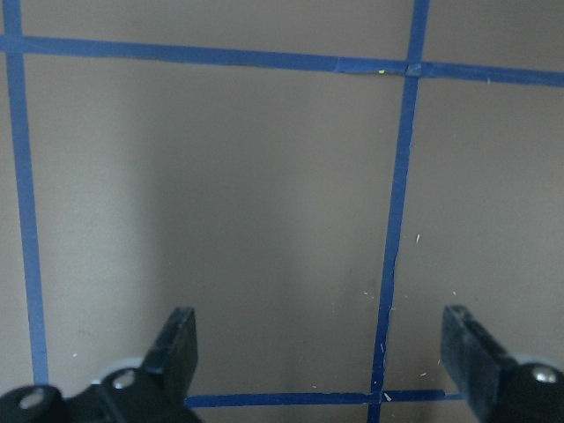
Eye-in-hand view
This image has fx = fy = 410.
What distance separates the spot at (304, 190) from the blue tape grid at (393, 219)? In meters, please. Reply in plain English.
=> The spot at (304, 190) and the blue tape grid at (393, 219) are 0.065 meters apart.
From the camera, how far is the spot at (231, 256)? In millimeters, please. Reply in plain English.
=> The spot at (231, 256) sits 278 millimeters from the camera.
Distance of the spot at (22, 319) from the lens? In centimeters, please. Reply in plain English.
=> The spot at (22, 319) is at a depth of 27.3 centimeters.
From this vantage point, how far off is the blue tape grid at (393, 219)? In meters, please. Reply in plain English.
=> The blue tape grid at (393, 219) appears at a camera distance of 0.283 meters.
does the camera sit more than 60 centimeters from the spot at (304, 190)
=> no
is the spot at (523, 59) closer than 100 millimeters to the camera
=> no
